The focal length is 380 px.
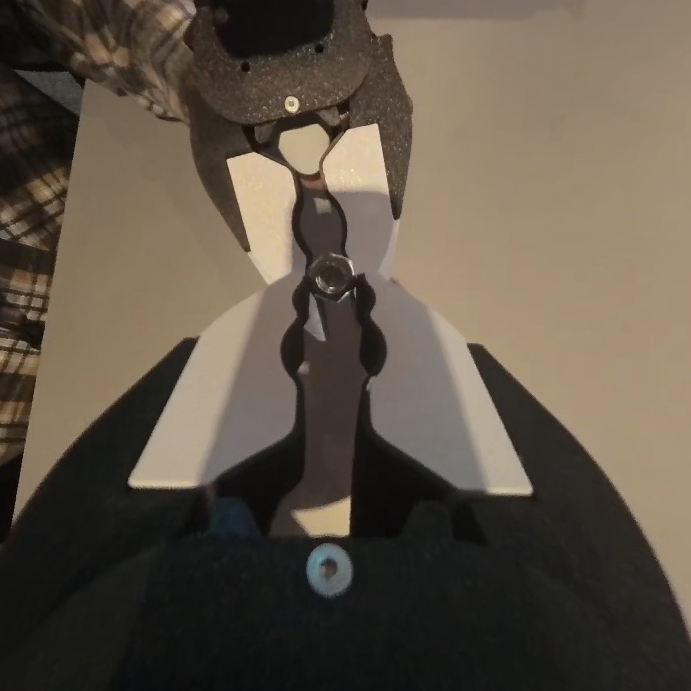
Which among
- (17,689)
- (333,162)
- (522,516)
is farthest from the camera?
(333,162)

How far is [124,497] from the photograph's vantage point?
0.063 metres

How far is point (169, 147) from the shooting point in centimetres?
27.8

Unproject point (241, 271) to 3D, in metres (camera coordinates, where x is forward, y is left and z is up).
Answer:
(0.275, 0.078, 0.057)

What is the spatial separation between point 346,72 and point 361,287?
92 millimetres

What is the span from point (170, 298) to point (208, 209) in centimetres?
7.2

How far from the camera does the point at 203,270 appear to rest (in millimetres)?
276

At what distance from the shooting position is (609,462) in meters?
0.263

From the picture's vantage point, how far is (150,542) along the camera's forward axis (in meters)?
0.058

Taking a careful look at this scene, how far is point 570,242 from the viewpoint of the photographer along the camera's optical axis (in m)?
0.266

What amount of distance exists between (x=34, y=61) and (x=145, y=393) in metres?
0.443

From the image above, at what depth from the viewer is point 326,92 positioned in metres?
0.142

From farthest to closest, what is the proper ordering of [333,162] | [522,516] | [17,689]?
[333,162] → [522,516] → [17,689]

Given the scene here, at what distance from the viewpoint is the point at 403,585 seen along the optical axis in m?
0.052

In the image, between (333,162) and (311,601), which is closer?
(311,601)

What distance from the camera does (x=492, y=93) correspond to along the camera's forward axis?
26.9 centimetres

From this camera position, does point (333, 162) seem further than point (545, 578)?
Yes

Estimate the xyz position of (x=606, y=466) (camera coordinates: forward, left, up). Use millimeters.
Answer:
(264, -167, -74)

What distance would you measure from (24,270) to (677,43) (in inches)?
20.68

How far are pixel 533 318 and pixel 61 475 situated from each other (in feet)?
0.887

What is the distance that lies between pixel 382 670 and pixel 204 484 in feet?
0.116

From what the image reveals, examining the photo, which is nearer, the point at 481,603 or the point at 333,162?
the point at 481,603

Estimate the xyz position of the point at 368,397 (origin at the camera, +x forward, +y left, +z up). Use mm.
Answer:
(81, -4, -10)
